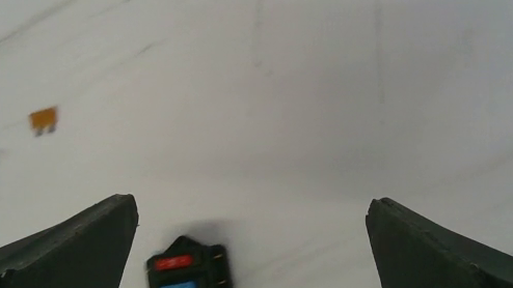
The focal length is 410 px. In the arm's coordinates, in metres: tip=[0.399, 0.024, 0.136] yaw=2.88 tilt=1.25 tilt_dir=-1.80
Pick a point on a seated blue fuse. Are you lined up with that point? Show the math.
Seated blue fuse: pixel (188, 287)
Going straight down, the gripper lands at: (268, 251)
Gap right in the picture ≈ -0.043 m
Gap up in the picture ≈ -0.024 m
Picture right, in the arm's axes = (cos(yaw), sin(yaw)) = (cos(2.88), sin(2.88)) = (-0.966, 0.259)
Picture up, in the arm's axes = (-sin(yaw), cos(yaw)) = (-0.259, -0.966)
Move = gap right × picture right + gap up × picture up = -0.043 × (-0.966, 0.259) + (-0.024) × (-0.259, -0.966) = (0.048, 0.012) m
Target = tip + move = (0.399, 0.024) + (0.048, 0.012) = (0.447, 0.036) m
Length of the move = √(0.048² + 0.012²) = 0.049 m
Lined up (within 0.02 m)? 0.049 ≥ 0.02, so no
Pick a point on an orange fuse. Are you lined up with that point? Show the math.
Orange fuse: pixel (43, 119)
Going straight down, the gripper lands at: (268, 251)
Gap right in the picture ≈ -0.168 m
Gap up in the picture ≈ 0.098 m
Picture right, in the arm's axes = (cos(yaw), sin(yaw)) = (cos(2.88), sin(2.88)) = (-0.966, 0.259)
Picture up, in the arm's axes = (-sin(yaw), cos(yaw)) = (-0.259, -0.966)
Move = gap right × picture right + gap up × picture up = -0.168 × (-0.966, 0.259) + 0.098 × (-0.259, -0.966) = (0.137, -0.138) m
Target = tip + move = (0.399, 0.024) + (0.137, -0.138) = (0.536, -0.114) m
Length of the move = √(0.137² + (-0.138)²) = 0.194 m
Lined up (within 0.02 m)? 0.194 ≥ 0.02, so no
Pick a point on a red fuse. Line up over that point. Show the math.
Red fuse: pixel (184, 261)
Going straight down, the gripper lands at: (268, 251)
Gap right in the picture ≈ -0.047 m
Gap up in the picture ≈ -0.010 m
Picture right, in the arm's axes = (cos(yaw), sin(yaw)) = (cos(2.88), sin(2.88)) = (-0.966, 0.259)
Picture up, in the arm's axes = (-sin(yaw), cos(yaw)) = (-0.259, -0.966)
Move = gap right × picture right + gap up × picture up = -0.047 × (-0.966, 0.259) + (-0.010) × (-0.259, -0.966) = (0.048, -0.003) m
Target = tip + move = (0.399, 0.024) + (0.048, -0.003) = (0.447, 0.021) m
Length of the move = √(0.048² + (-0.003)²) = 0.048 m
Lined up to begin with (within 0.02 m)? 0.048 ≥ 0.02, so no
